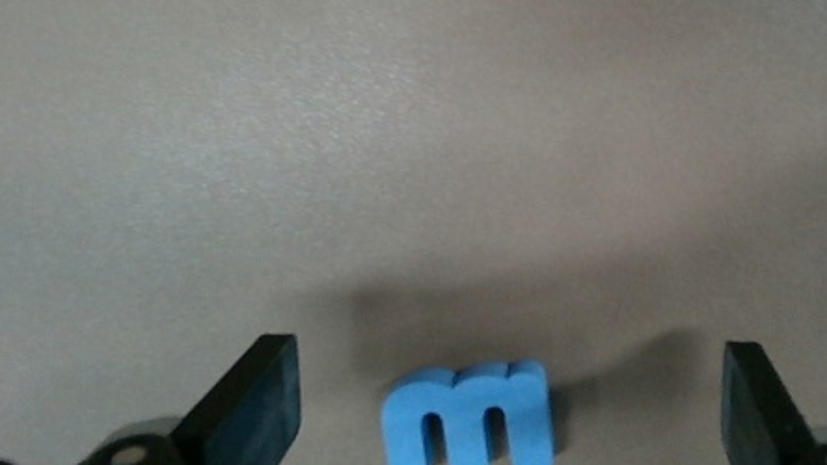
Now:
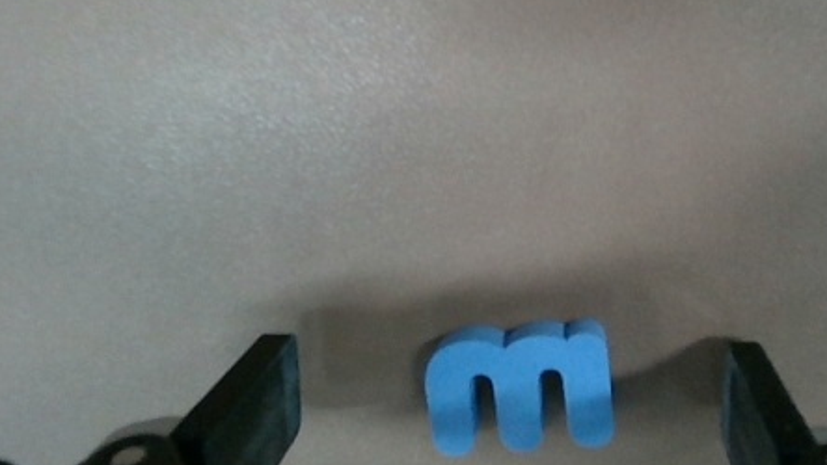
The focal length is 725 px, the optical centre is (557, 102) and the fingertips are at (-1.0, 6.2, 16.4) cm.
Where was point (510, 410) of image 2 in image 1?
[458, 445]
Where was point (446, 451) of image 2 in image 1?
out of view
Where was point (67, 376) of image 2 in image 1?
[67, 389]
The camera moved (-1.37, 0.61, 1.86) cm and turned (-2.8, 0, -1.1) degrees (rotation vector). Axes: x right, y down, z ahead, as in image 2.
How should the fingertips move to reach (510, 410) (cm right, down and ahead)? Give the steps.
In image 1: (458, 445)
Lens distortion: small
With the camera's turn undone = (458, 445) rotated by (2.8, 0, 1.1) degrees = (454, 401)
Disparity in x = 454 - 510 = -56 px
Pixels from centre = 454 - 557 = -103 px
Depth = (focal length * move right - pixels from centre * move ahead) / disparity = (725 * (-1.37) - (-103) * 1.86) / (-56) = (-993.25 - (-191.58)) / (-56) = -801.67 / (-56) = 14.3 cm
Right of the camera = (x - centre x) * depth / focal length = (510 - 557) * 14.3 / 725 = -0.9 cm
Down from the camera = (y - centre y) * depth / focal length = (410 - 102) * 14.3 / 725 = 6.1 cm
Offset = (right, down, depth) - fingertips = (-0.9, 6.1, 14.3) - (-1.0, 6.2, 16.4) = (0.1, -0.1, -2.1) cm
If I closed now, would that point be between the fingertips? yes
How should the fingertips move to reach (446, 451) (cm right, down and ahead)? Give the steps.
In image 1: out of view, so can't triangulate
Depth ≈ 14.5 cm
Right of the camera = (x - centre x) * depth / focal length = (446 - 557) * 14.5 / 725 = -2.2 cm
Down from the camera = (y - centre y) * depth / focal length = (451 - 102) * 14.5 / 725 = 7.0 cm
Offset = (right, down, depth) - fingertips = (-2.2, 7.0, 14.5) - (-1.0, 6.2, 16.4) = (-1.2, 0.8, -1.9) cm
If I closed now, would that point be between the fingertips? yes
